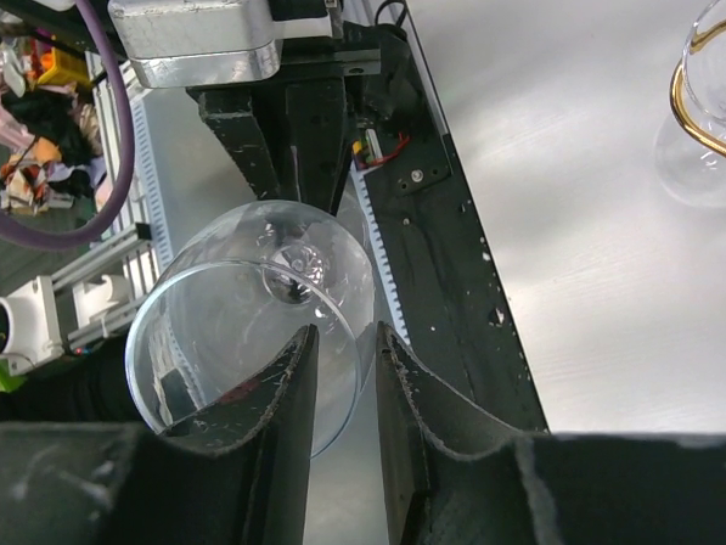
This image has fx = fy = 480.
camera range to the point at [144, 528]: 1.3 inches
camera range to the point at [78, 86]: 82.4 inches
camera range to the point at [440, 372]: 20.5 inches
